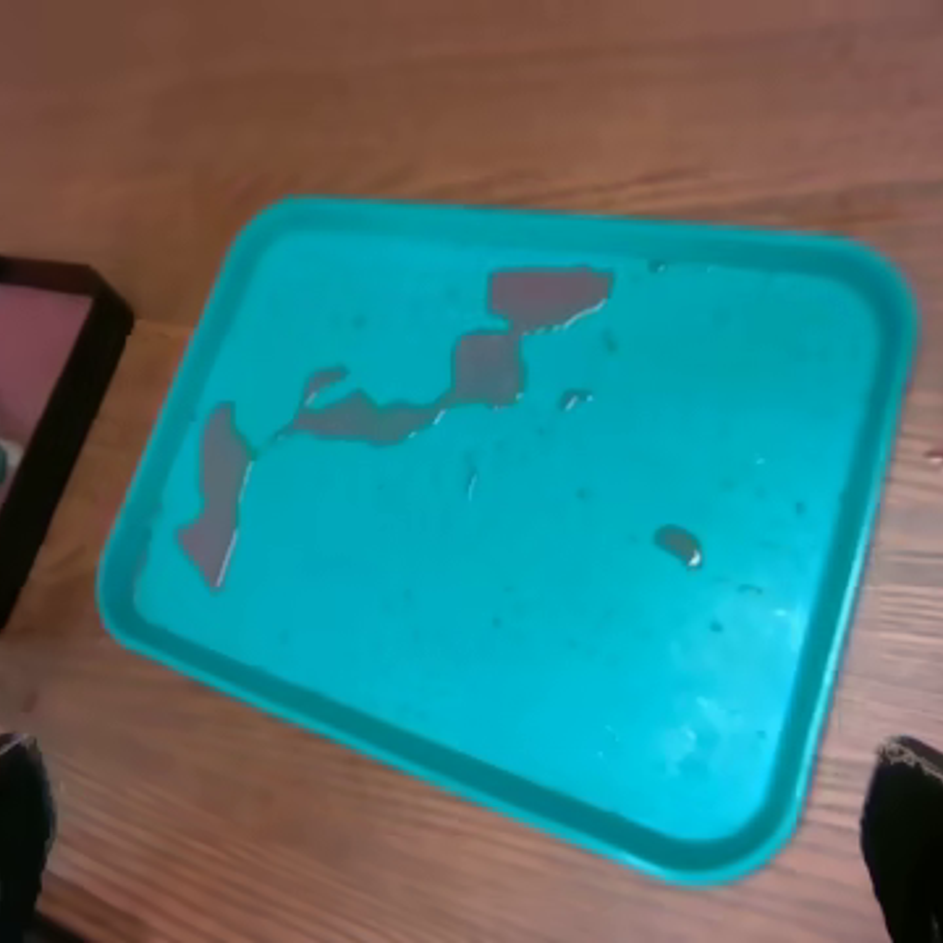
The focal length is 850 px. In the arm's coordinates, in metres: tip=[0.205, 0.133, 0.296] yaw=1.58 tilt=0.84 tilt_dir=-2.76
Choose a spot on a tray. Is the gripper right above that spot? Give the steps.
Tray: at (533, 415)
Spot straight below the gripper: (719, 769)
Error right in the image ≈ -0.080 m
Error up in the image ≈ 0.179 m
Image right, in the arm's axes = (cos(yaw), sin(yaw)) = (cos(1.58), sin(1.58)) = (-0.009, 1.000)
Image up, in the arm's axes = (-sin(yaw), cos(yaw)) = (-1.000, -0.009)
Move = error right · image right + error up · image up = -0.080 · (-0.009, 1.000) + 0.179 · (-1.000, -0.009) = (-0.178, -0.082) m
Goal = tip + move = (0.205, 0.133) + (-0.178, -0.082) = (0.027, 0.051) m
Length of the move = √((-0.178)² + (-0.082)²) = 0.196 m
Lined up (within 0.02 m)? 0.196 ≥ 0.02, so no
